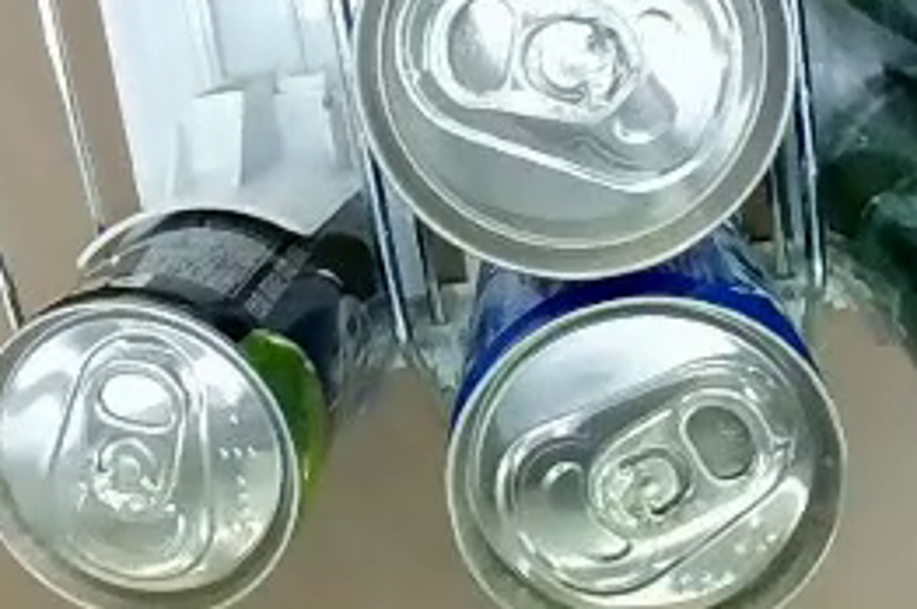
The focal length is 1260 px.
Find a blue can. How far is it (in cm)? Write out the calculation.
Location: (645, 463)
Edges: (449, 482), (836, 422)
Span in the image = √((836 − 449)² + (482 − 422)²) = 392 px
Physical span ≈ 5.0 cm
Depth = focal length × physical span ÷ span in the image = 1260 × 5.0 ÷ 392 = 16.1 cm
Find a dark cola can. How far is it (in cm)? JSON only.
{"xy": [131, 463], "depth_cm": 17.9}
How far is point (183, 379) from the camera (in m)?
0.175
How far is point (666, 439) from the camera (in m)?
0.159
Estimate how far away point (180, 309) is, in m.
0.175
